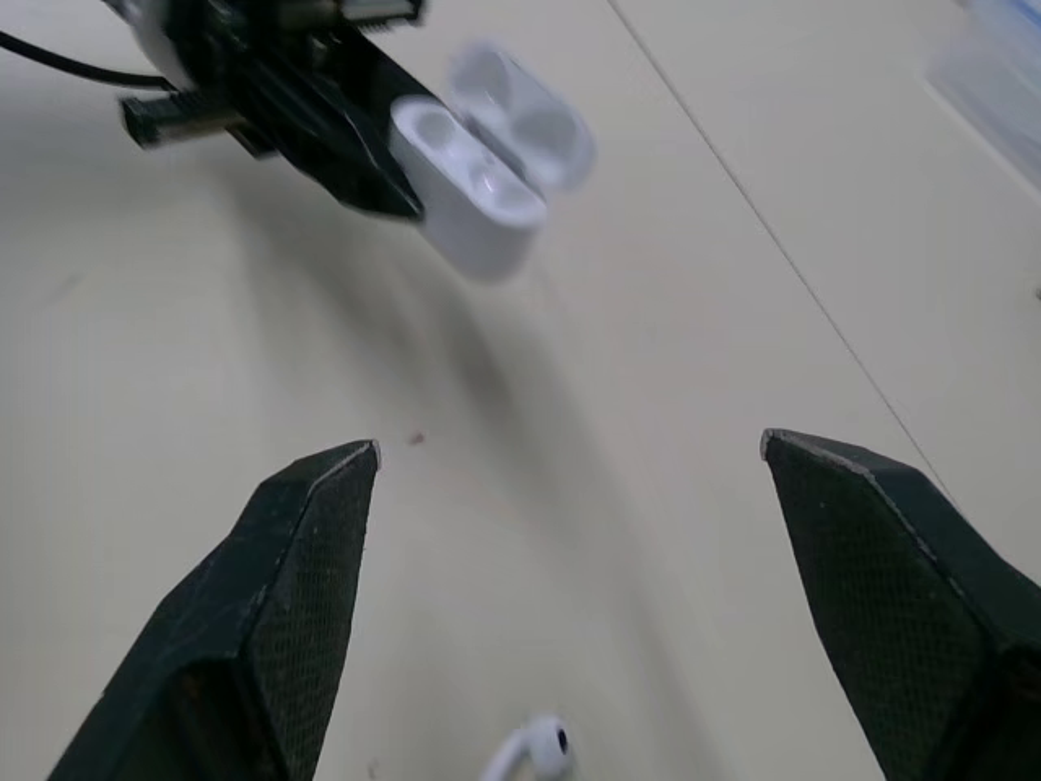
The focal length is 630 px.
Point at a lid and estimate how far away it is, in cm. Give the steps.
Position in the image: (526, 122)
Opposite edges: (456, 60), (586, 177)
Size in pixels = √((586 - 456)² + (177 - 60)²) = 175 px
True size ≈ 5.0 cm
Distance from the camera = focal length · true size / size in pixels = 630 · 5.0 / 175 = 18.0 cm
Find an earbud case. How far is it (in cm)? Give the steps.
Position in the image: (482, 155)
Opposite edges: (424, 217), (551, 91)
Size in pixels = √((551 - 424)² + (217 - 91)²) = 179 px
True size ≈ 4.7 cm
Distance from the camera = focal length · true size / size in pixels = 630 · 4.7 / 179 = 16.5 cm
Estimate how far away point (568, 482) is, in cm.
25.5
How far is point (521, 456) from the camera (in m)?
0.26
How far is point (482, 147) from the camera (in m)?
0.17
